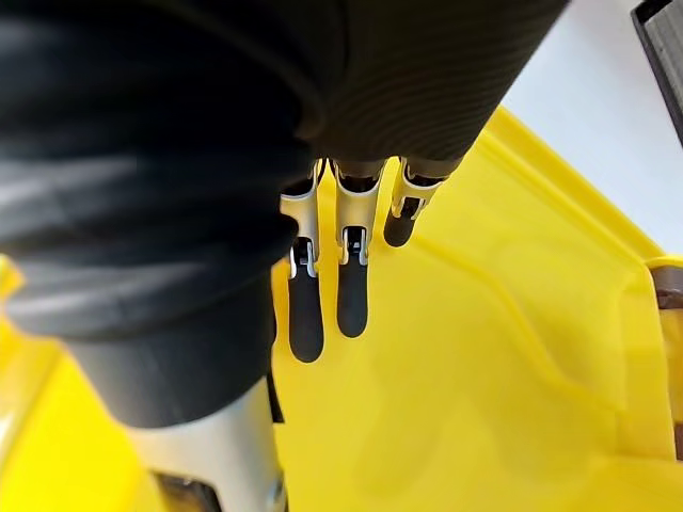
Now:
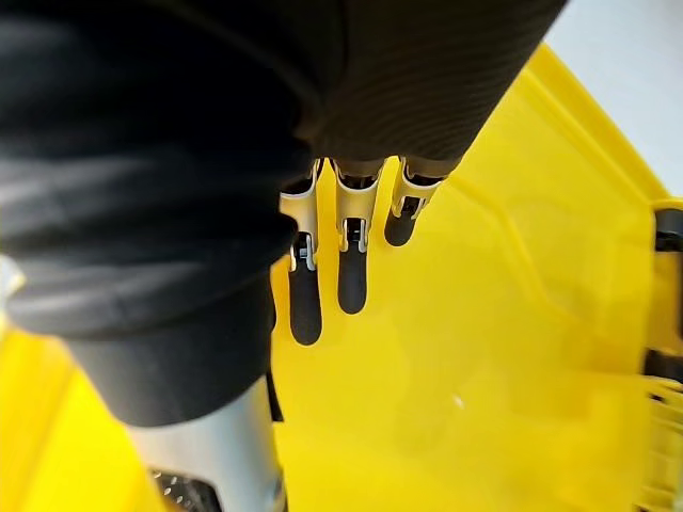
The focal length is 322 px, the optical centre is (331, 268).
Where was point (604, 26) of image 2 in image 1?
[583, 90]
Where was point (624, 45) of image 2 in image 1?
[604, 106]
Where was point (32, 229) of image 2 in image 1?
on the gripper
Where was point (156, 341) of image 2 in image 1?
on the gripper
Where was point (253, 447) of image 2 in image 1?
on the gripper
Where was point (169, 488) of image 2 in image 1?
on the gripper
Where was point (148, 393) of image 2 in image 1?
on the gripper
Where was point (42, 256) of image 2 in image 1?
on the gripper
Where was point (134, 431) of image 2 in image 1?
on the gripper
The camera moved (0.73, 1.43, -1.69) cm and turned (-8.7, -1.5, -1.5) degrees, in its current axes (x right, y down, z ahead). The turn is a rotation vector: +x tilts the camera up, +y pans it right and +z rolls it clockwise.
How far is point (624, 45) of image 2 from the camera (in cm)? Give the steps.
In image 1: (604, 106)
Lens distortion: too large to triangulate
Depth by eye ≈ 35.0 cm
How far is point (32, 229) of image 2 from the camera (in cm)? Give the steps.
In image 1: it moves with the camera, so can't triangulate
Depth by eye ≈ 4.2 cm
